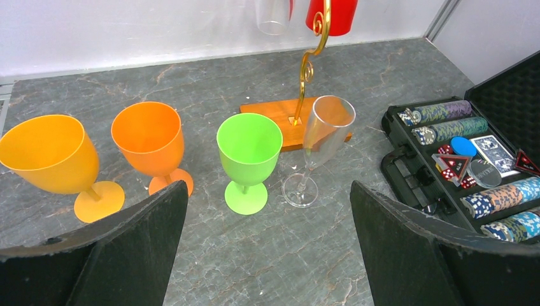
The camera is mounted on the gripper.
Of the two upright gridlines in a rule-of-thirds overlay, which one, left or right, is more distant from the orange cup at pixel 147,124?
Answer:
right
Using pixel coordinates with the origin at the top-left corner, does the orange cup at pixel 147,124 have a larger x value than the green cup at pixel 250,136?
Answer:
no
